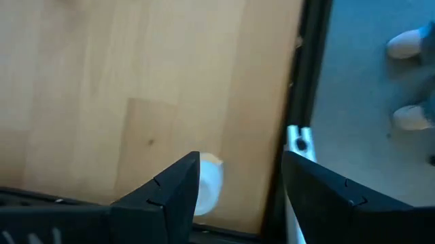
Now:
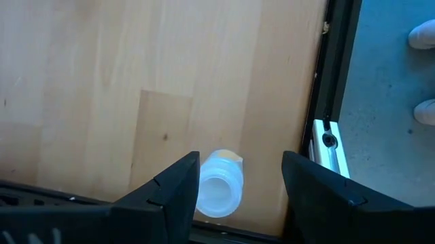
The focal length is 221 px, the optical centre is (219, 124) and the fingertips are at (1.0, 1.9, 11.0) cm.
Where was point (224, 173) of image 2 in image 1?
[204, 175]
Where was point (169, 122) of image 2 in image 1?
[154, 127]
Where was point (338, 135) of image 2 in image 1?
[310, 140]
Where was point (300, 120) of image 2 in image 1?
[276, 127]
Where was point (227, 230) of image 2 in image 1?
[209, 229]
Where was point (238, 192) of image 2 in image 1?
[216, 192]
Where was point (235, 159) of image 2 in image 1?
[215, 162]
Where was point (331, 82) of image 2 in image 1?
[304, 92]
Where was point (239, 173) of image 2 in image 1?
[218, 175]
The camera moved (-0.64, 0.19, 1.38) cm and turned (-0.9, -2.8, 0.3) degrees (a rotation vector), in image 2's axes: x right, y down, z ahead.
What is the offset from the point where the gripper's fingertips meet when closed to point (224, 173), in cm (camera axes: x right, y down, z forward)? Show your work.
Match in image 1: (204, 175)
Lens distortion: small
Without the rotation = (204, 175) rotated by (0.9, 2.8, -0.3) degrees = (215, 171)
Parallax in x = 215 - 224 = -9 px, too small to triangulate
Depth by eye ~ 13.3 cm
Right of the camera = (x - centre x) * depth / focal length = (224 - 219) * 13.3 / 221 = 0.3 cm
Down from the camera = (y - centre y) * depth / focal length = (173 - 124) * 13.3 / 221 = 2.9 cm
From the fingertips = (right, down, depth) - fingertips = (0.3, 2.9, 13.3) - (1.0, 1.9, 11.0) = (-0.7, 1.0, 2.3) cm
Would closing now pinch that exact spot? no
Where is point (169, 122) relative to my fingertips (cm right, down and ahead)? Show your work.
Match in image 1: (154, 127)
Lens distortion: small
Without the rotation = (154, 127) rotated by (0.9, 2.8, -0.3) degrees = (166, 124)
Parallax in x = 166 - 169 = -3 px, too small to triangulate
Depth by eye ~ 19.5 cm
Right of the camera = (x - centre x) * depth / focal length = (169 - 219) * 19.5 / 221 = -4.4 cm
Down from the camera = (y - centre y) * depth / focal length = (122 - 124) * 19.5 / 221 = -0.2 cm
From the fingertips = (right, down, depth) - fingertips = (-4.4, -0.2, 19.5) - (1.0, 1.9, 11.0) = (-5.4, -2.1, 8.5) cm
Would closing now pinch that exact spot? no
